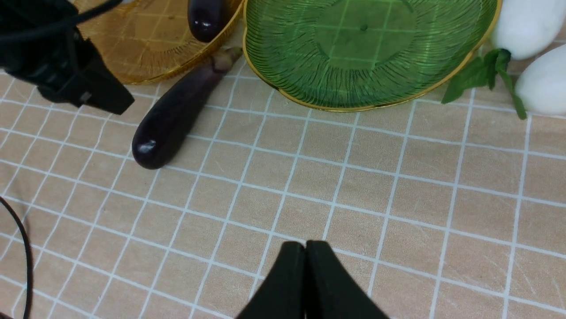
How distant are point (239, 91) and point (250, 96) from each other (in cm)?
1.5

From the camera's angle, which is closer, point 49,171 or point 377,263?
point 377,263

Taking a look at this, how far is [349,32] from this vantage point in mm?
402

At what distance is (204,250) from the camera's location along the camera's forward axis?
0.373 meters

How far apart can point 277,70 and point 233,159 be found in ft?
0.325

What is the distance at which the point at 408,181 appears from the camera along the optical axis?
13.18 inches

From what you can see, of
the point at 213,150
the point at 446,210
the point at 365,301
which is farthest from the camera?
the point at 213,150

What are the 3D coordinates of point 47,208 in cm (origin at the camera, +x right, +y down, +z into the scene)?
(-27.1, 4.6, 45.0)

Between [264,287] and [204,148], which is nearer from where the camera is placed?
[264,287]

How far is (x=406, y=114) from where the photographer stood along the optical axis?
13.96 inches

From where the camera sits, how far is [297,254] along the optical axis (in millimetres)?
105

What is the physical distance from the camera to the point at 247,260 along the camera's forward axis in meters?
0.356

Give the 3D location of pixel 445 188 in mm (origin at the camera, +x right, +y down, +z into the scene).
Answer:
(124, 17, 324)

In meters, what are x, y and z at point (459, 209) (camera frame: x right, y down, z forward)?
(0.132, 0.033, 0.316)

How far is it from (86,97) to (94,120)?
0.155 metres

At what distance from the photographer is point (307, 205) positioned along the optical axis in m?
0.355

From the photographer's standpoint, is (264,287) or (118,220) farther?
(118,220)

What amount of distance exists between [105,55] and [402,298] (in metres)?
0.434

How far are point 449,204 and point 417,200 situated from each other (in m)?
0.025

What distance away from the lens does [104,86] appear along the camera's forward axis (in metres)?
0.338

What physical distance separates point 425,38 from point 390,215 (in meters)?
0.172

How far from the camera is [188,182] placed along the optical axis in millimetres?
401

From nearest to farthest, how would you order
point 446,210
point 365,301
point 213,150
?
point 365,301
point 446,210
point 213,150
